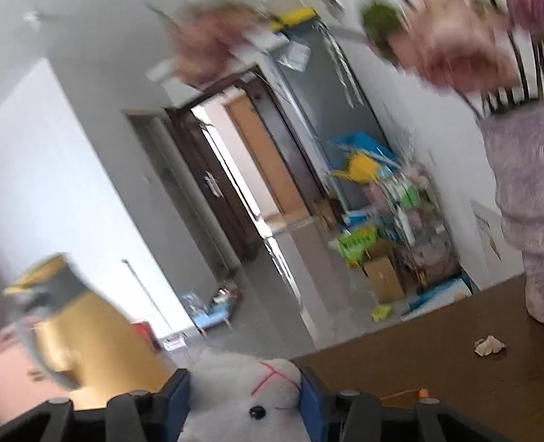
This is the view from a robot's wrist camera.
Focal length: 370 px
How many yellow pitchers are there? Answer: There is one yellow pitcher.
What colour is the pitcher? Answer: Yellow with a grey top
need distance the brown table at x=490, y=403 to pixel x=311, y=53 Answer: 2.83 metres
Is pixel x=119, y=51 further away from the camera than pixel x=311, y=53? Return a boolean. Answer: true
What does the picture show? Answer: A tilted indoor view over a brown table with a yellow pitcher, a white plush-like object held by a gripper, and a vase of flowers, with an open doorway and a pile of bags and boxes behind.
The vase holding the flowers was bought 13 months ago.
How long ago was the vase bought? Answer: 13 months ago
